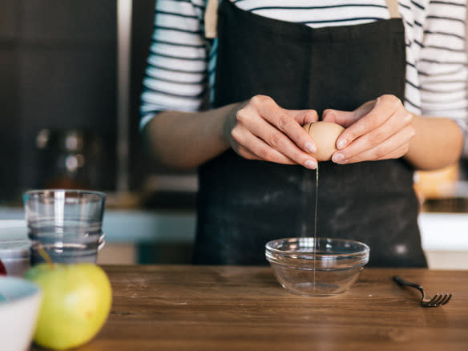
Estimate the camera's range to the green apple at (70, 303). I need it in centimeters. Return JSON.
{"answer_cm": 75.6}

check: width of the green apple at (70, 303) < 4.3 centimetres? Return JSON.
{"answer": false}

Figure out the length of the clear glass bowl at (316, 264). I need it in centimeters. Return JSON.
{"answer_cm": 11.2}

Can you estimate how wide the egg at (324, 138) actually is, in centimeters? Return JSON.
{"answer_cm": 4.7}

